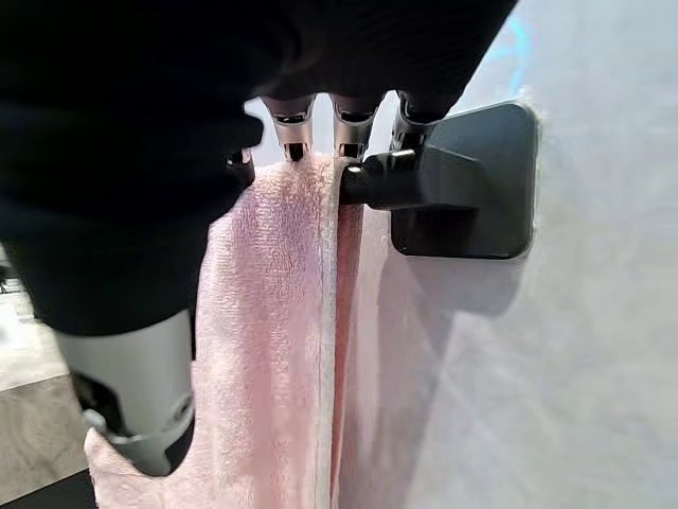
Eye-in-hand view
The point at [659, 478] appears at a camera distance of 15.7 centimetres.
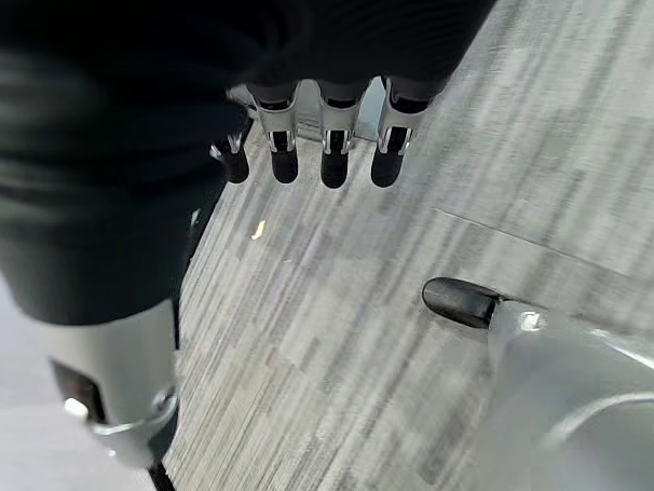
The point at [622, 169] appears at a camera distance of 52.4 centimetres.
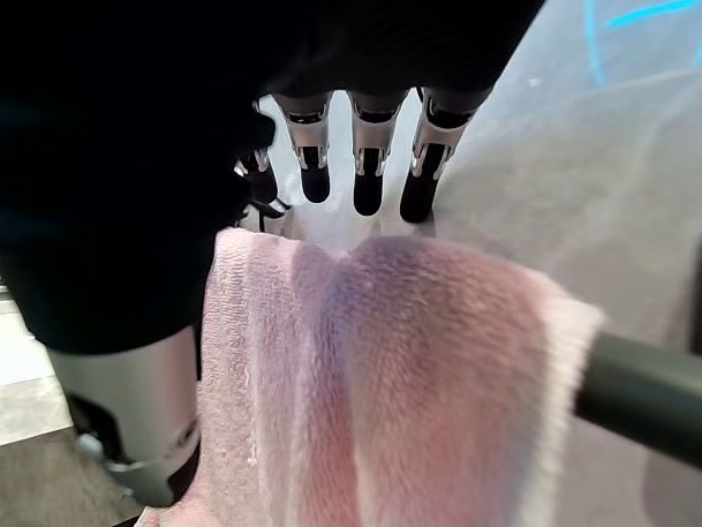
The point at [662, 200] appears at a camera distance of 19.8 centimetres.
